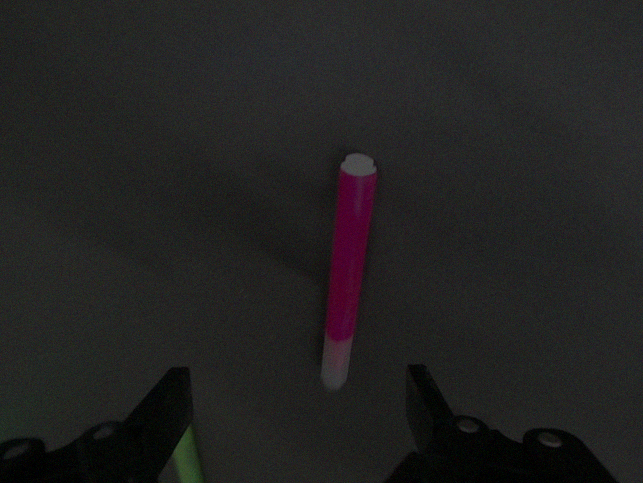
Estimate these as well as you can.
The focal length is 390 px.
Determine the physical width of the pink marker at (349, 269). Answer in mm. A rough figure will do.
Approximately 16 millimetres
